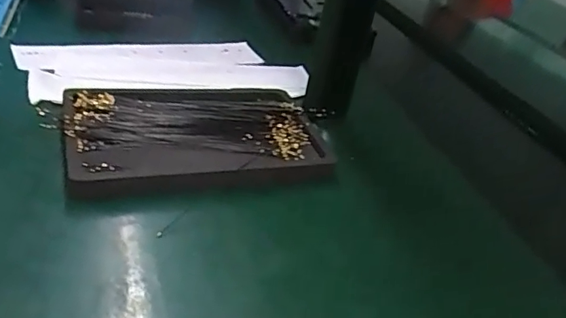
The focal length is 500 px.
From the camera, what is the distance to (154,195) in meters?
0.42

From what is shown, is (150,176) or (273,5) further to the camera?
(273,5)

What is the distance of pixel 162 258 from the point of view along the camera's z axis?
0.38 metres

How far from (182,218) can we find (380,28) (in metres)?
0.59

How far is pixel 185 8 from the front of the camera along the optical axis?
2.545ft

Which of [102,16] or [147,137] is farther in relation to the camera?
[102,16]

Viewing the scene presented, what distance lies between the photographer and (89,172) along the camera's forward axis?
0.42 meters

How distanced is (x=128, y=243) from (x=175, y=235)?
36 mm

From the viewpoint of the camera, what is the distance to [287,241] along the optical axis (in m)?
0.42

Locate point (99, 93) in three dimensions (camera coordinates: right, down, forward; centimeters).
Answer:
(-18.8, -6.7, 50.9)

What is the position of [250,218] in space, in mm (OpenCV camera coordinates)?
(-28, 51, 425)

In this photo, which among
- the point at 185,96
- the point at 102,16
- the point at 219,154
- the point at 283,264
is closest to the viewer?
the point at 283,264

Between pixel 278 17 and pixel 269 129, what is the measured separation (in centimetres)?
42.7

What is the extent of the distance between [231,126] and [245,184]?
3.61 inches

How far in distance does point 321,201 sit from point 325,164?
44 millimetres

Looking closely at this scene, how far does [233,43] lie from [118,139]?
0.32 meters

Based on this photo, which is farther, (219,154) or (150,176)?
(219,154)

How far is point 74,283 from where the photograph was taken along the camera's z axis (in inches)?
13.36

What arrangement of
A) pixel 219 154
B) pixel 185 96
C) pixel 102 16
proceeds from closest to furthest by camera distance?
pixel 219 154
pixel 185 96
pixel 102 16

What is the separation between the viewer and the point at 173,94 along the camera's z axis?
0.55m

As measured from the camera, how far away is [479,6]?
1.20 m

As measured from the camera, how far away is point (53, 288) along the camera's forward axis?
33.3 centimetres

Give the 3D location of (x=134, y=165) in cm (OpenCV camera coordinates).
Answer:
(-13.1, 0.5, 43.8)
